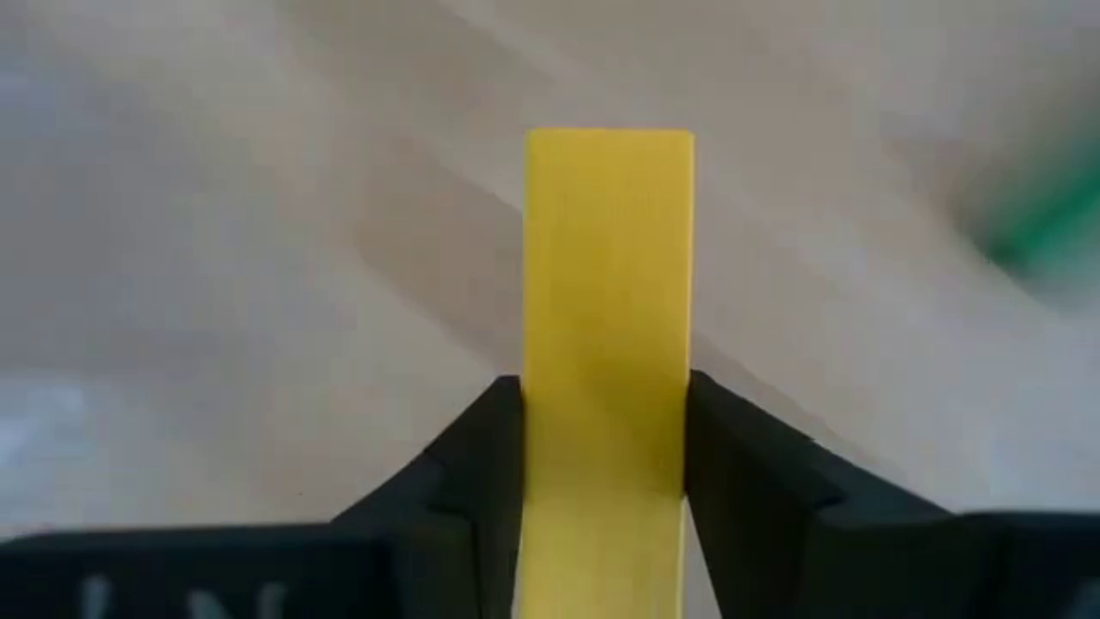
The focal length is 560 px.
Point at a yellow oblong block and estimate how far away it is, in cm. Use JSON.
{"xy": [609, 174], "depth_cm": 9.3}
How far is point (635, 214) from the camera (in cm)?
9.2
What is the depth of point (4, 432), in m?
0.234
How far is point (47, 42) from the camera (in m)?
0.257
